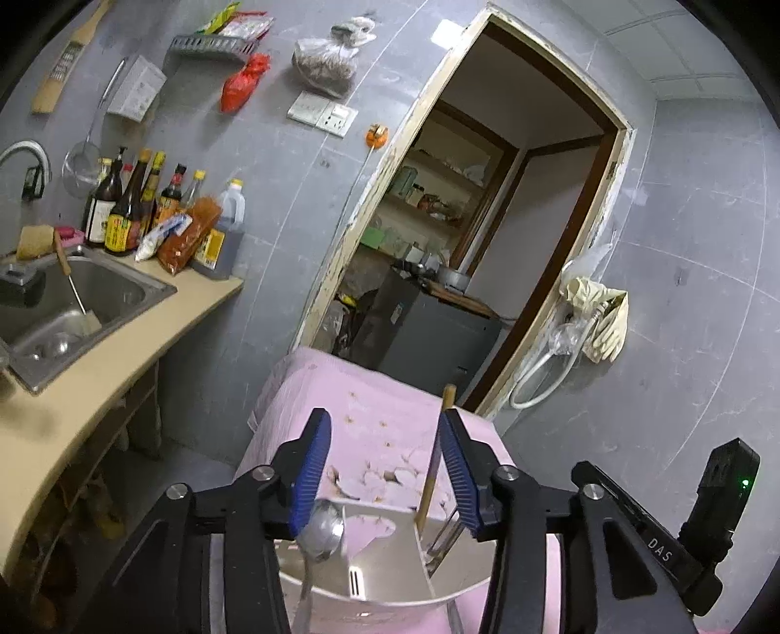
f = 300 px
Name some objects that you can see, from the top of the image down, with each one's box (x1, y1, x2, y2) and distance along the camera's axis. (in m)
brown food bag: [157, 197, 221, 275], 0.553 m
gray refrigerator: [349, 269, 501, 396], 1.274 m
white rubber glove: [583, 291, 629, 363], 0.706 m

